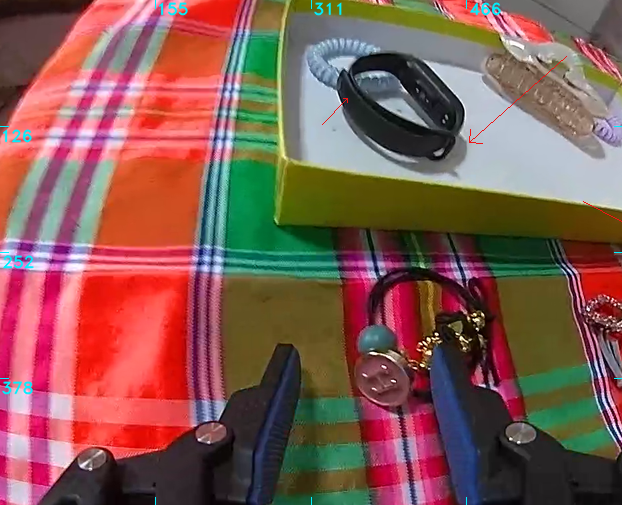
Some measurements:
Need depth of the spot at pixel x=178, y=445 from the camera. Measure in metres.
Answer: 0.076 m
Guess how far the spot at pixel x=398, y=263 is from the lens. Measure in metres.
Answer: 0.158 m
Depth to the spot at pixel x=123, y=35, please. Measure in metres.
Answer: 0.208 m
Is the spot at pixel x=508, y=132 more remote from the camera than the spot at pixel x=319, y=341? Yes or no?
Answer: yes
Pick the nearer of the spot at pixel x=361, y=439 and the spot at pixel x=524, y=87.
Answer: the spot at pixel x=361, y=439
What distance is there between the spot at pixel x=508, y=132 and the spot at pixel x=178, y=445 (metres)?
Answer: 0.231 m
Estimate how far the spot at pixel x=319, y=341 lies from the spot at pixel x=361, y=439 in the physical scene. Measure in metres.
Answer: 0.036 m
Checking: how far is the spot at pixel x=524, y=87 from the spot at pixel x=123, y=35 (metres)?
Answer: 0.256 m
